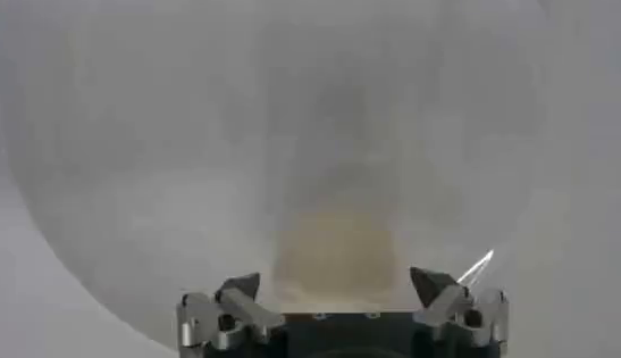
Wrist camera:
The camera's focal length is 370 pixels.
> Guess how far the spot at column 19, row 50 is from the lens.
approximately 187 mm
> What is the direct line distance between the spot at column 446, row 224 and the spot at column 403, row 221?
approximately 32 mm
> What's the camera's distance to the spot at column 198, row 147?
approximately 223 mm
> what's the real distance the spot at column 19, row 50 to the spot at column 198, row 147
approximately 96 mm
